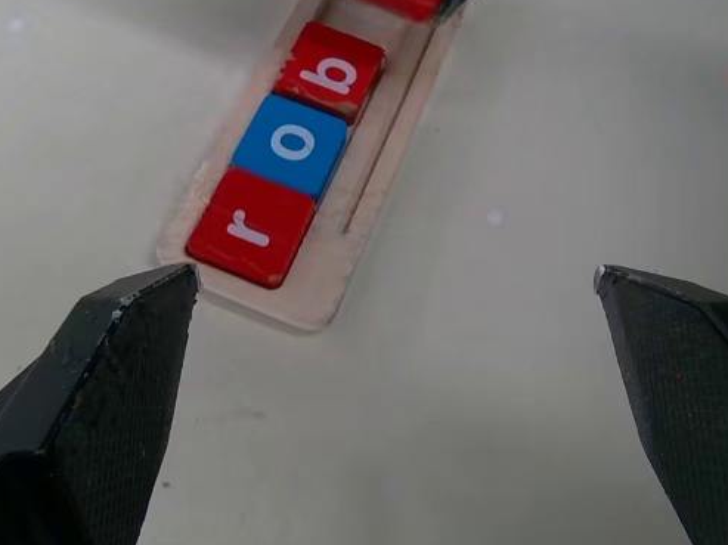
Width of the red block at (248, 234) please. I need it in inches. 1.2 inches.
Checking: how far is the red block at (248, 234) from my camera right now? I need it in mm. 172 millimetres.
